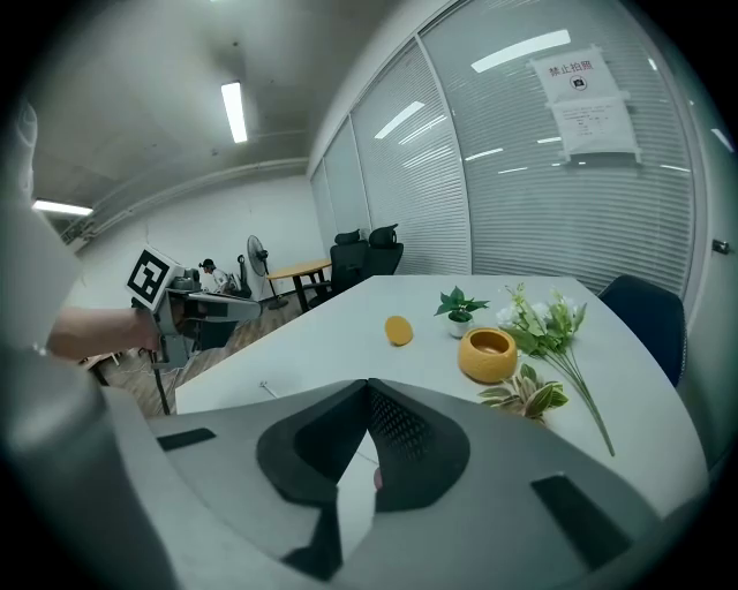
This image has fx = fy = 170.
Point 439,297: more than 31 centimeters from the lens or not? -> Yes.
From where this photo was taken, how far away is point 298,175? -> Approximately 338 centimeters.
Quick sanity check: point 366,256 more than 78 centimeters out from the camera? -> Yes.
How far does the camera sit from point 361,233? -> Approximately 211 centimeters.
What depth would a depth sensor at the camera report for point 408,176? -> Approximately 115 centimeters.
